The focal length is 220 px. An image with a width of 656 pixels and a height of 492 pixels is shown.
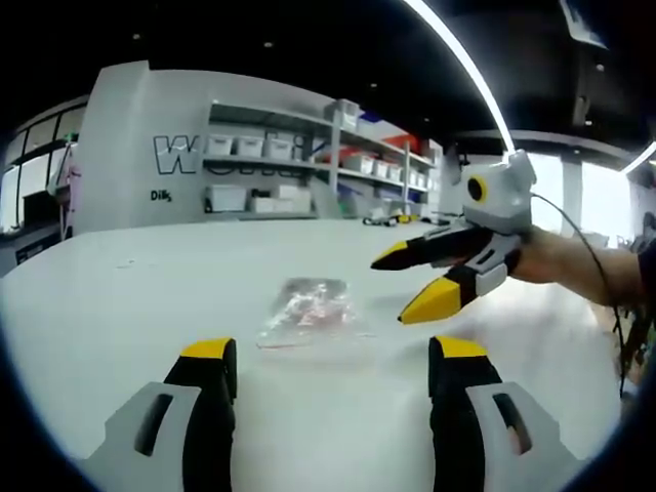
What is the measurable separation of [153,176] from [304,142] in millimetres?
2045

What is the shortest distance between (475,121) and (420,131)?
1.281m

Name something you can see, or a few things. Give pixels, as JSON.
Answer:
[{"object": "white table", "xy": [123, 276]}]

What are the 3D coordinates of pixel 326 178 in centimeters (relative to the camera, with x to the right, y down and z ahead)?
(-8.0, -90.7, 282.2)

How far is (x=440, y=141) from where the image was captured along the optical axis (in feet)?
14.500

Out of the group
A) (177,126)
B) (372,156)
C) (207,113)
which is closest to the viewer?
(207,113)

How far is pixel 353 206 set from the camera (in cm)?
282.9

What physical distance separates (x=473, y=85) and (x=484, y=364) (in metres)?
3.867

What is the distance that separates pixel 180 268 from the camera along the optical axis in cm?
30.5

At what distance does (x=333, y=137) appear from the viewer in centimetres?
230.1

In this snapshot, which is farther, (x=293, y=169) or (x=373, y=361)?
(x=293, y=169)

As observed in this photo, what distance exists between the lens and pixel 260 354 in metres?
0.146

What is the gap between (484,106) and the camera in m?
2.524

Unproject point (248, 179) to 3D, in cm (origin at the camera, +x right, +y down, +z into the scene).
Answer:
(-106.0, -83.9, 251.0)

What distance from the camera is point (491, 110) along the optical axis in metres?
2.108

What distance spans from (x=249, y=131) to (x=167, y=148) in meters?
1.067

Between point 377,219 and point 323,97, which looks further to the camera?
point 323,97

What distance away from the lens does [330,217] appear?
1.750m
